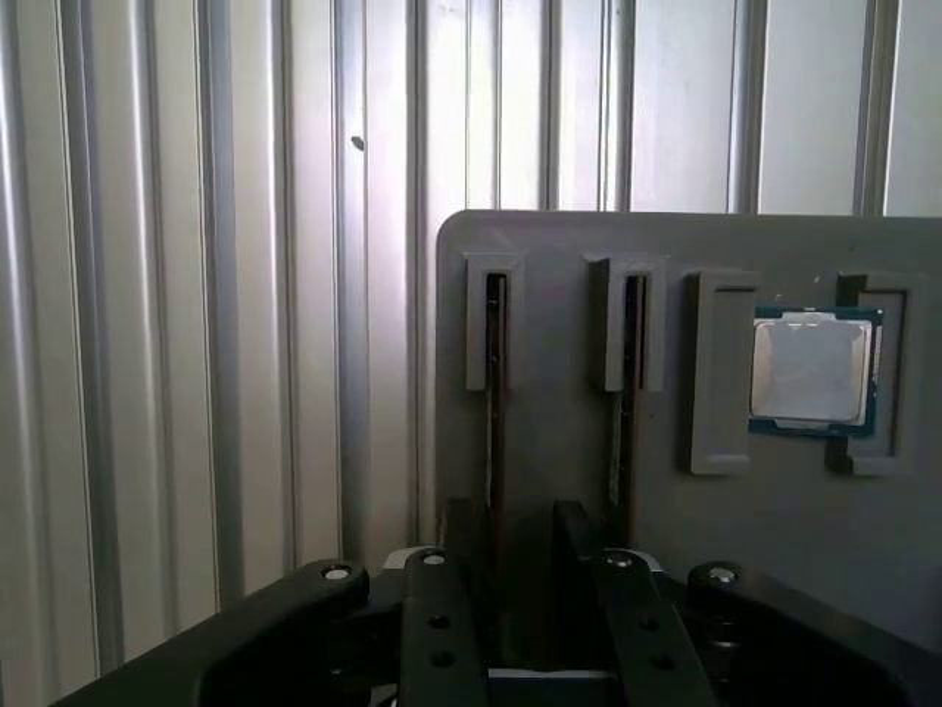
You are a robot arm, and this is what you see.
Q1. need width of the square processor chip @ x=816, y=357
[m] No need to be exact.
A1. 0.03

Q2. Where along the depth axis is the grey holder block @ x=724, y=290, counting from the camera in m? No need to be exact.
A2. 0.16

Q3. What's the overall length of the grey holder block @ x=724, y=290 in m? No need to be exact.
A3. 0.06

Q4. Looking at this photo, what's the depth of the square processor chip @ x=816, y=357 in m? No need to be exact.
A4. 0.16

